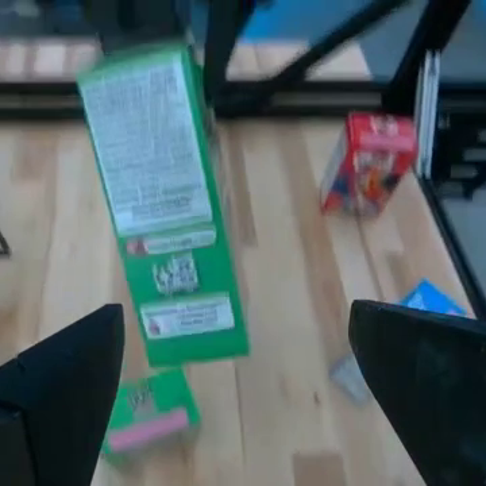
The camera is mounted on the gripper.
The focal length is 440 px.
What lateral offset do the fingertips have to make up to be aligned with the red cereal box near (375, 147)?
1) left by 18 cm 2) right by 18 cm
2
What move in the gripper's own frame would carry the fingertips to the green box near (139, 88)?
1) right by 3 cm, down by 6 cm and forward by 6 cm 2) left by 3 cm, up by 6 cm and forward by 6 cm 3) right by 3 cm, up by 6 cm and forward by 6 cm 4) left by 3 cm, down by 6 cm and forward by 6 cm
2
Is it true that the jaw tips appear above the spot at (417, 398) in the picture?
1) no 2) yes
2
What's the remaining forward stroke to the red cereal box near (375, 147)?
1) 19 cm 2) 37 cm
2
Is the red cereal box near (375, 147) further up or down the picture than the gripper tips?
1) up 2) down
1
